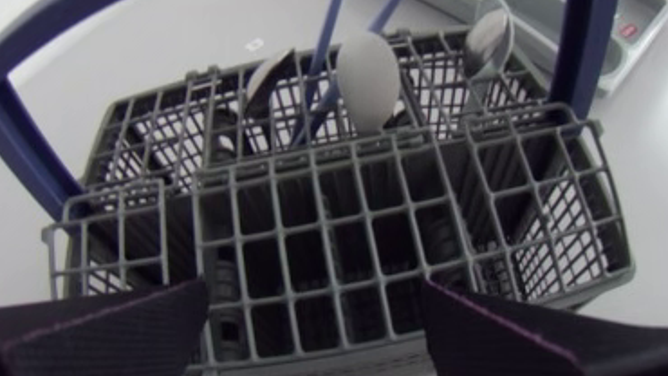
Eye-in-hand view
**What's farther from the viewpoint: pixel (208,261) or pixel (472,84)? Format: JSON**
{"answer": "pixel (472,84)"}

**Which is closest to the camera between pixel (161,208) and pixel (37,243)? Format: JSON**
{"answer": "pixel (161,208)"}

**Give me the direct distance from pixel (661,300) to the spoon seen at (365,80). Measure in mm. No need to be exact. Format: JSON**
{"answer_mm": 255}

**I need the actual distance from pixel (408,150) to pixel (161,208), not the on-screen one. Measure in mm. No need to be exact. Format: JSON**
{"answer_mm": 99}

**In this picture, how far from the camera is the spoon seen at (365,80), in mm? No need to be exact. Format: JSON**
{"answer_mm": 152}

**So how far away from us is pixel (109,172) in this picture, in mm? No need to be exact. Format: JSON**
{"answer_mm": 174}

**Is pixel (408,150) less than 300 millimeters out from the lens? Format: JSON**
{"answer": true}

